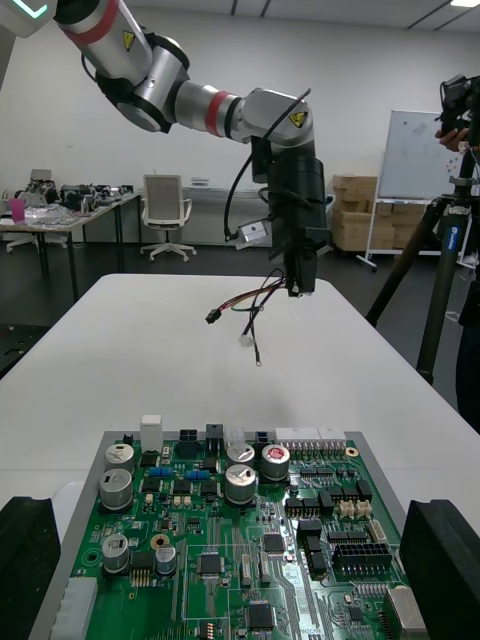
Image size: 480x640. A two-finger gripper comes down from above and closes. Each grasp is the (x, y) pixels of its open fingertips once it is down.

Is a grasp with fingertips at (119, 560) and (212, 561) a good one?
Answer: No

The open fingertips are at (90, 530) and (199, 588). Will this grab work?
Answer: Yes

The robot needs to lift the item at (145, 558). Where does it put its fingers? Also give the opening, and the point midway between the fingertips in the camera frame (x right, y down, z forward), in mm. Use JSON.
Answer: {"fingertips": [[132, 594], [145, 529]], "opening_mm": 33, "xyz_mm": [-46, 116, 189]}

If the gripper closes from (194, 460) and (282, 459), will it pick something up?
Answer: No

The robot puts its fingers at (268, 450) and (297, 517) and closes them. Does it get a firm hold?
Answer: No

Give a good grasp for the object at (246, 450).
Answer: [[236, 440], [242, 528]]

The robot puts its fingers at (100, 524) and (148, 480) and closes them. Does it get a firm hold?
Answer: Yes

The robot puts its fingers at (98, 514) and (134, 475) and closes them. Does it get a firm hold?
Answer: No

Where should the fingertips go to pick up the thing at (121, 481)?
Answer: [[75, 491], [159, 499]]

